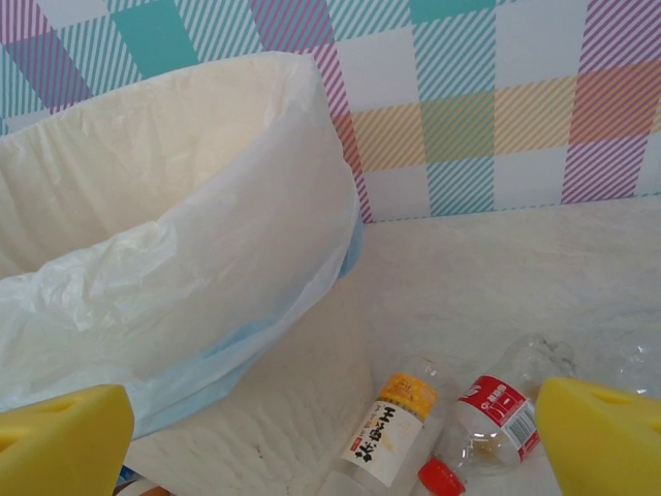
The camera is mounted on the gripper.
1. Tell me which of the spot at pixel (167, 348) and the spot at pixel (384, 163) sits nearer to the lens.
The spot at pixel (167, 348).
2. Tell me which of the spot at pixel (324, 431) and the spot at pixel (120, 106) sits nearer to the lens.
The spot at pixel (324, 431).
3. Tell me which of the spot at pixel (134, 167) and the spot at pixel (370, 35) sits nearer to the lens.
The spot at pixel (134, 167).
